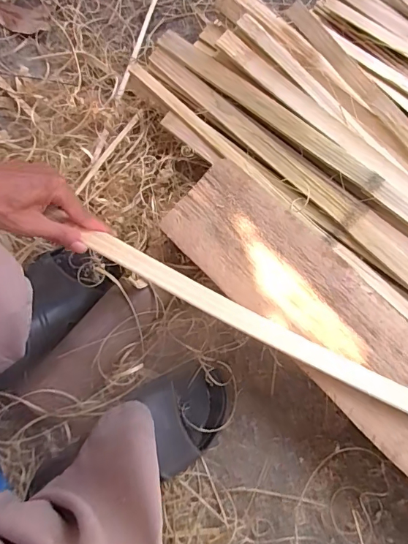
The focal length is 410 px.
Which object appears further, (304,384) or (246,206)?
(304,384)

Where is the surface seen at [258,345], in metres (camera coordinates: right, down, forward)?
(0.078, 0.094, 0.585)

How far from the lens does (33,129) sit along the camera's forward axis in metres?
0.618

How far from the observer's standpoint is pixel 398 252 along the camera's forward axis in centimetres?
50.4

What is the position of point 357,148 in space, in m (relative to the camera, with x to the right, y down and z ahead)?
(0.205, -0.166, 0.509)

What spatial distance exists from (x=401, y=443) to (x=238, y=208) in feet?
1.033

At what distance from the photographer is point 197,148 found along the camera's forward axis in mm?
563

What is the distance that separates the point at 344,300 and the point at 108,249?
0.276 meters

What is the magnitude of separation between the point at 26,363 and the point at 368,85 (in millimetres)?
575

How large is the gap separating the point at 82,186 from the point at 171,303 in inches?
7.98

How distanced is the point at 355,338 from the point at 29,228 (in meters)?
0.375

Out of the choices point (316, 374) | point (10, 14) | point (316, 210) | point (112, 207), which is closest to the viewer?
point (316, 374)

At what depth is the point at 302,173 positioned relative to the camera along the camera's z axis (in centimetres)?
53.0

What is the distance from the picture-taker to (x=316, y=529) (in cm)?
54.9

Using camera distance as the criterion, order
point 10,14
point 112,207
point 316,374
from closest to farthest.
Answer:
point 316,374 < point 112,207 < point 10,14

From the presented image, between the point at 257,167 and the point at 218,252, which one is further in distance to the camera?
the point at 257,167

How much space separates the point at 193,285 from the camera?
0.483m

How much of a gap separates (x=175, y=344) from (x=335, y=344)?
21.7 centimetres

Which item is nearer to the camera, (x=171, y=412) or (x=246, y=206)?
(x=246, y=206)

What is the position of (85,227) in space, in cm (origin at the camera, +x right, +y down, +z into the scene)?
(-13.2, -5.6, 48.5)

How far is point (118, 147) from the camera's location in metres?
0.592

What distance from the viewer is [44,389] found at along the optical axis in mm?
534

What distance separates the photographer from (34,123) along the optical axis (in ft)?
2.016
